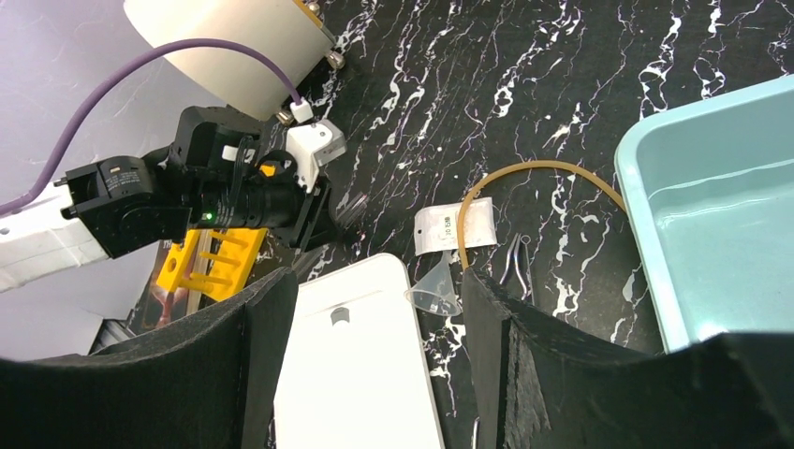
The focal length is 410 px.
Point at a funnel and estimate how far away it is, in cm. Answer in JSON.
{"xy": [425, 301], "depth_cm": 47.0}
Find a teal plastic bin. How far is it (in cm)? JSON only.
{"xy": [704, 158], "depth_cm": 30.6}
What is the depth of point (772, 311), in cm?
32.3
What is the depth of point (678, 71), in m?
0.412
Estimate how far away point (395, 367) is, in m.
0.463
